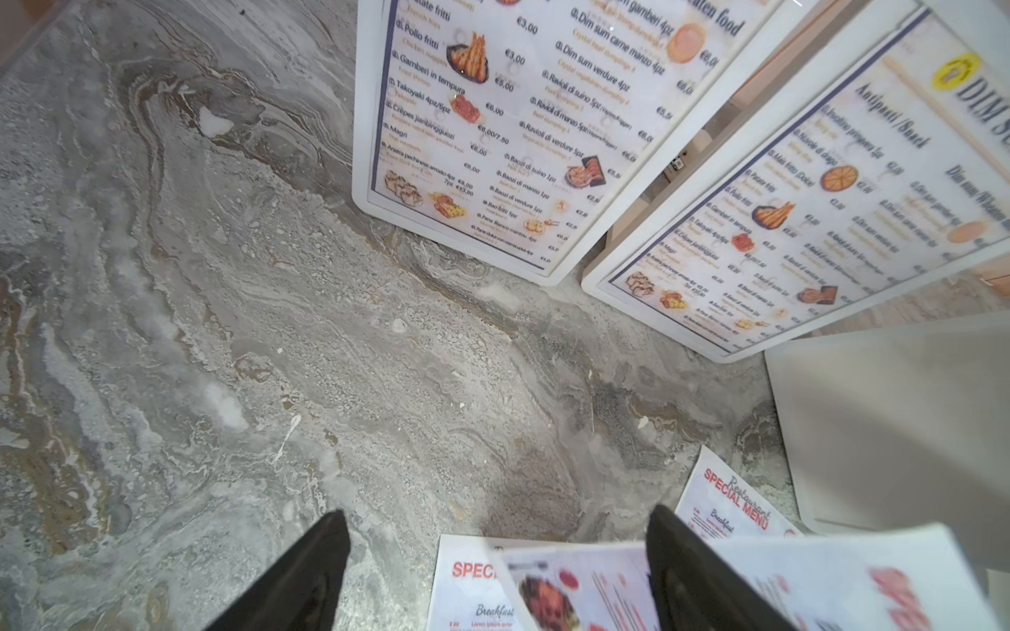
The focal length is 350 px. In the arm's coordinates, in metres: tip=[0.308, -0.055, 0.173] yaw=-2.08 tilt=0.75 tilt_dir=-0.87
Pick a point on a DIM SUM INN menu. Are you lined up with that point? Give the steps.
DIM SUM INN menu: at (875, 193)
Spot straight below the gripper: (424, 452)
Error right in the picture ≈ 0.212 m
Error up in the picture ≈ 0.132 m
Picture right, in the arm's axes = (cos(yaw), sin(yaw)) = (cos(-2.08), sin(-2.08)) = (-0.487, -0.873)
Picture up, in the arm's axes = (-sin(yaw), cos(yaw)) = (0.873, -0.487)
Move = error right · picture right + error up · picture up = 0.212 · (-0.487, -0.873) + 0.132 · (0.873, -0.487) = (0.012, -0.249) m
Goal = tip + move = (0.308, -0.055) + (0.012, -0.249) = (0.320, -0.304) m
Length of the move = √(0.012² + (-0.249)²) = 0.249 m
Lined up (within 0.02 m)? 0.249 ≥ 0.02, so no
